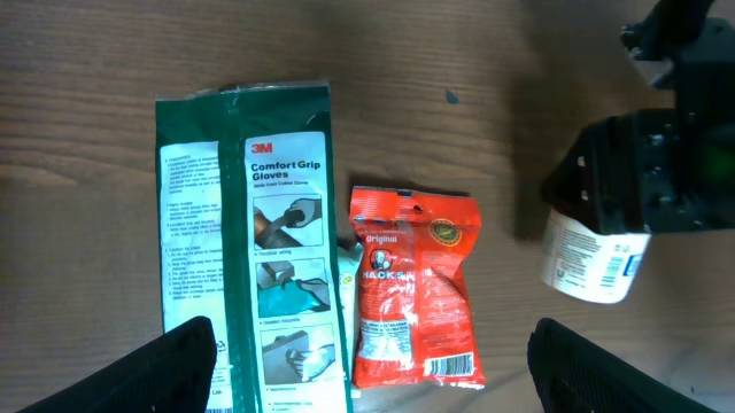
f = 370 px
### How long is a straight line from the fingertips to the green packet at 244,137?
The gap between the jaw tips and the green packet at 244,137 is about 22.7 cm.

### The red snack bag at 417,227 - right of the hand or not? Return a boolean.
true

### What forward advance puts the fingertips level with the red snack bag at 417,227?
Only counting the approach direction, the red snack bag at 417,227 is forward of the fingertip plane by 19.3 cm.

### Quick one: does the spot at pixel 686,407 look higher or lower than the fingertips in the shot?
The spot at pixel 686,407 is lower in the shot.

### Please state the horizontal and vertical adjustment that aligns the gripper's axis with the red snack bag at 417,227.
The alignment correction needed for the red snack bag at 417,227 in gripper coordinates is 3.8 cm right and 7.5 cm down.

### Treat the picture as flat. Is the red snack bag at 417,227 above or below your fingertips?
The red snack bag at 417,227 appears above the fingertips in the picture.

